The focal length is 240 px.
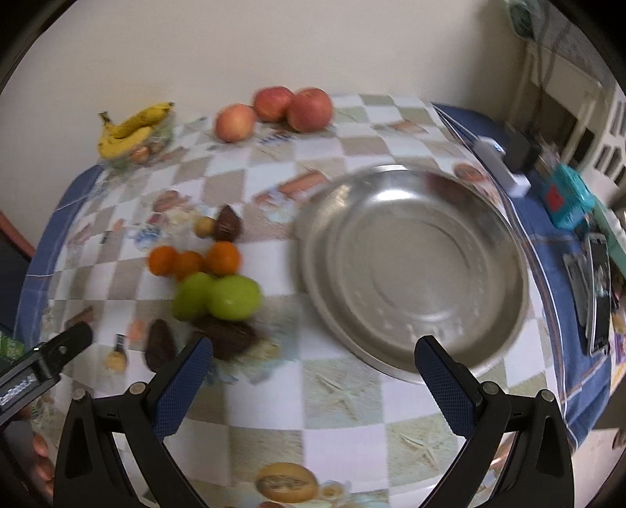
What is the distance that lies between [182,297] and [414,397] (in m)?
0.216

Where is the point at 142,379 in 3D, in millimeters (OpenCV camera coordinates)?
(-176, 114, 183)

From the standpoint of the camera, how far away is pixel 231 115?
0.307 m

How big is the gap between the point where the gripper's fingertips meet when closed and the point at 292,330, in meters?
0.078

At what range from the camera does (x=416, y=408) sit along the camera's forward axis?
160mm

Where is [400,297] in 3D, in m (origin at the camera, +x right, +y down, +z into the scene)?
(0.081, 0.026, 0.208)

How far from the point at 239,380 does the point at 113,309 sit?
0.197 m

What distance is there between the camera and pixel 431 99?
39.6 cm

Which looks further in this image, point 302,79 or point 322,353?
point 302,79

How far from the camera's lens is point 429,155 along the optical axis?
0.285m

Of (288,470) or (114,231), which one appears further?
(114,231)

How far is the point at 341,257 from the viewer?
9.02 inches

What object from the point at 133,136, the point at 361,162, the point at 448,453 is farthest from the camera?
the point at 133,136

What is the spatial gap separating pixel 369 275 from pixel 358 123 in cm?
29.0

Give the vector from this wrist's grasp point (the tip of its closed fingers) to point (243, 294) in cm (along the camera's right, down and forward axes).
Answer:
(-5.6, -1.6, 5.7)

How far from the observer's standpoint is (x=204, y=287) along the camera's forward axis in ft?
0.634

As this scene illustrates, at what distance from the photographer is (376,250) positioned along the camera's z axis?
0.232 metres

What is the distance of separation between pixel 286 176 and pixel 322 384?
0.786 ft

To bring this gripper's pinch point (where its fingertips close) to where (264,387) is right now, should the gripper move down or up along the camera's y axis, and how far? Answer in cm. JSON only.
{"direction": "down", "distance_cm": 6.2}

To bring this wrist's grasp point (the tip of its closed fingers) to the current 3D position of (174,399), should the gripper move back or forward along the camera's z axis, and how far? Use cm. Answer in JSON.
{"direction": "back", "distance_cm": 6.2}

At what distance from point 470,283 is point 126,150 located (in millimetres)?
590

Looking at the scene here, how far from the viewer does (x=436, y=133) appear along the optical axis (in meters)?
0.335

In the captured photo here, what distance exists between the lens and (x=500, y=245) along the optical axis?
8.00 inches

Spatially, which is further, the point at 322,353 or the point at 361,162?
the point at 361,162

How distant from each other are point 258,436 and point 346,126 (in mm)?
432

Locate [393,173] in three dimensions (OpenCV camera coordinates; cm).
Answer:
(9.2, -10.9, 24.7)

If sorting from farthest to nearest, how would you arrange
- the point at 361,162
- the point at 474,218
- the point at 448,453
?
the point at 361,162 → the point at 474,218 → the point at 448,453
